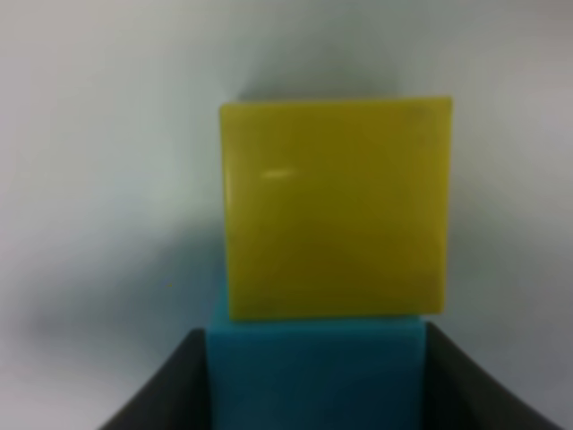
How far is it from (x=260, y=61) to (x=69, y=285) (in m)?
0.07

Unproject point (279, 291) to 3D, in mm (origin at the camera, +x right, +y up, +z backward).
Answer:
(-2, -15, -110)

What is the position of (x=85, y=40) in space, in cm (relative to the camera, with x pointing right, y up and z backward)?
(-4.8, 4.1, -13.0)

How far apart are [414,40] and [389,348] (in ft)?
0.24

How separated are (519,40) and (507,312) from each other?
0.222 feet

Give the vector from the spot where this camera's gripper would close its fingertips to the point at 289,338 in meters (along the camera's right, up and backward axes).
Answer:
(-0.002, 0.006, 0.012)

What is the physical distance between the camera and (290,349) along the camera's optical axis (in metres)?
0.11

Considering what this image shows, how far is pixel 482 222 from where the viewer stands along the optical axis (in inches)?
5.47

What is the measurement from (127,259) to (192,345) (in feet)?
0.11

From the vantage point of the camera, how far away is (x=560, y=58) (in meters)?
0.13

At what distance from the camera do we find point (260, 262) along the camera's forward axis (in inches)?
4.26

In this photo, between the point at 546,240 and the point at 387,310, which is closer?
the point at 387,310

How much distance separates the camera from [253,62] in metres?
0.13

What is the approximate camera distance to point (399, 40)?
0.13 m

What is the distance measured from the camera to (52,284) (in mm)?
137

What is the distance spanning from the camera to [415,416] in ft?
0.37

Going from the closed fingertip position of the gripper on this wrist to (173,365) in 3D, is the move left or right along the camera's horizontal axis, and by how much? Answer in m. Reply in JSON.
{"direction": "left", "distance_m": 0.025}

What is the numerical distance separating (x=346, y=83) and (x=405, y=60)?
0.049ft

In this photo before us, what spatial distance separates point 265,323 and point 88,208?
5.6cm

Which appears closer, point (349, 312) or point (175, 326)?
point (349, 312)

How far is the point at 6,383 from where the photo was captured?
14.0cm

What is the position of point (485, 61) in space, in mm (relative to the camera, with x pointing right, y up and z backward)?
(48, 37, -133)

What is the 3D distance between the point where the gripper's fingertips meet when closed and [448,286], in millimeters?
45

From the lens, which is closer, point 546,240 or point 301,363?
point 301,363
